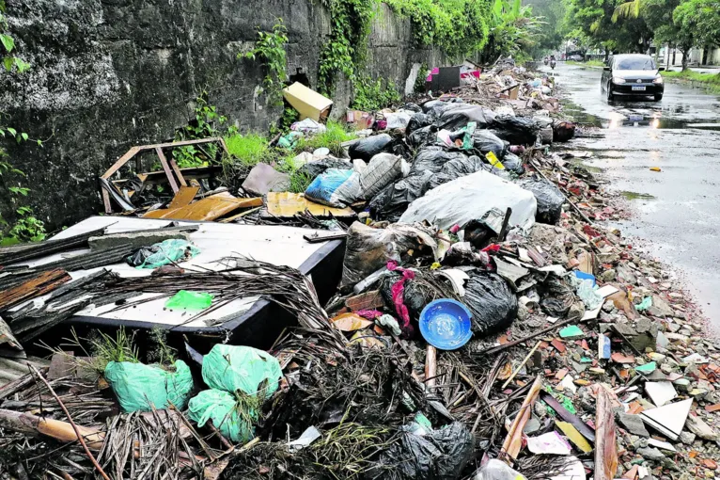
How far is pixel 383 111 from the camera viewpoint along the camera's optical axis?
10.7 m

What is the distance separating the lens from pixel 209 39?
6.27m

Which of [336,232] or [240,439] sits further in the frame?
[336,232]

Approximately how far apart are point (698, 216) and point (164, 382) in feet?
20.0

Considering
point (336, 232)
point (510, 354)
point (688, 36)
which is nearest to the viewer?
point (510, 354)

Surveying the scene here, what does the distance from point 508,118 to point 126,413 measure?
23.9 ft

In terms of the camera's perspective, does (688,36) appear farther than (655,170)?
Yes

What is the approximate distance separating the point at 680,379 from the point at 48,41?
5273 millimetres

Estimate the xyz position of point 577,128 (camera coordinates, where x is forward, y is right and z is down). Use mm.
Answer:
(11383, 4976, -2547)

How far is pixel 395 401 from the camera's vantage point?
2.23 metres

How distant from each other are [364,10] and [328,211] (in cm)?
687

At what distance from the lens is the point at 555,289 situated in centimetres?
373

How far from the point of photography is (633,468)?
2387 mm

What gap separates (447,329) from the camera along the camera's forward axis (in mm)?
3148

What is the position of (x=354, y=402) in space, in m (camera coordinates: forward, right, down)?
(2.17, -0.02, 0.71)

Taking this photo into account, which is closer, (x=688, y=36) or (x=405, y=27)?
(x=405, y=27)

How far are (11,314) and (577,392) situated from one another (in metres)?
3.19

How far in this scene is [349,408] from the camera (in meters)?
2.08

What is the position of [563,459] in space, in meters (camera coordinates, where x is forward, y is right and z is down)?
(2.33, 0.95, 1.03)

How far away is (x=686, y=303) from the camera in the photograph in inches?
157

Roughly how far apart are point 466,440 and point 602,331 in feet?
5.95

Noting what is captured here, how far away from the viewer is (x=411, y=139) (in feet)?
23.7

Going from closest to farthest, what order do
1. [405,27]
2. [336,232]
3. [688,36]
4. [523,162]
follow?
1. [336,232]
2. [523,162]
3. [405,27]
4. [688,36]
